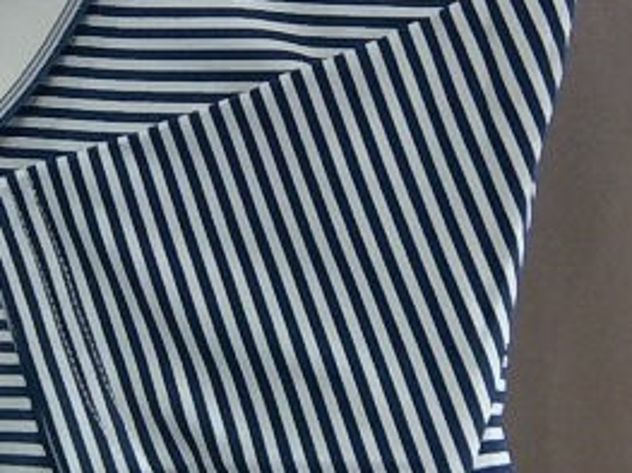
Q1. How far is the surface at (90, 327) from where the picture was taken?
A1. 30.9 cm

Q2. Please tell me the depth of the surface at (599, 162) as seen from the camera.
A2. 31.3 cm

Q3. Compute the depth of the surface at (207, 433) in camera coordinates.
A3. 30.1 cm

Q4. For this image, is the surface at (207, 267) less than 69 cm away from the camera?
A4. yes

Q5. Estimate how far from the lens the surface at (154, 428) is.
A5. 30.4 cm

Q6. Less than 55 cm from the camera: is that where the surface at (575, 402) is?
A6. yes

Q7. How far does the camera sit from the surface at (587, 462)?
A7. 30.6 cm

